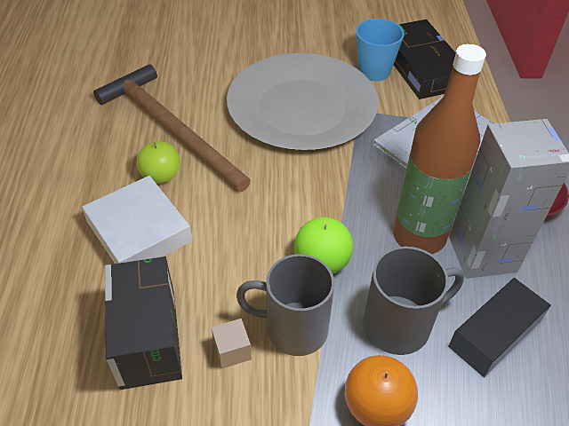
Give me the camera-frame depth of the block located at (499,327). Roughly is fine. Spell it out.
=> Seventy-three centimetres.
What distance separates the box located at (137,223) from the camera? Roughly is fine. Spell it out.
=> Eighty-four centimetres.
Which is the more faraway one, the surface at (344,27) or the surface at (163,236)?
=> The surface at (344,27).
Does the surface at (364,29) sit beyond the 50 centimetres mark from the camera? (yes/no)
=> Yes.
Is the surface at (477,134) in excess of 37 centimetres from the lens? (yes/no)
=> Yes.
